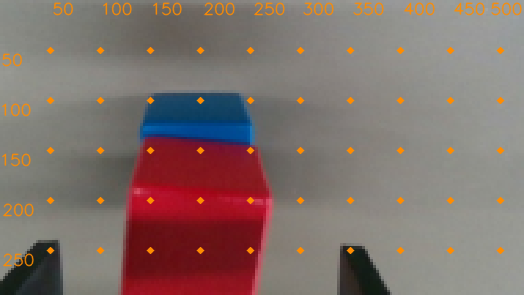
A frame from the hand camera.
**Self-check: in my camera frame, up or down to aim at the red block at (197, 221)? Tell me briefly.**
Up.

